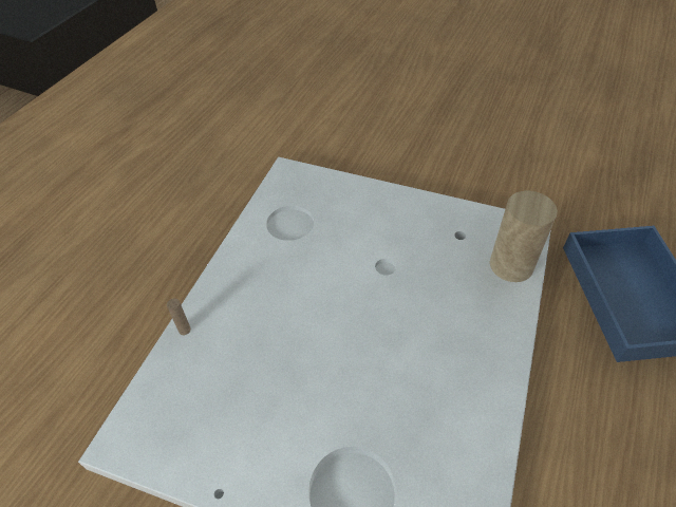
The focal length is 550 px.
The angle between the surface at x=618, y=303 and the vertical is 90°.
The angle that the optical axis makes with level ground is 50°.
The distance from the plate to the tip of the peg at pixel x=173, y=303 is 1 inch.
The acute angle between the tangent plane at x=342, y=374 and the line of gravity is 90°.
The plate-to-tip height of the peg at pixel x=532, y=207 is 2 inches.
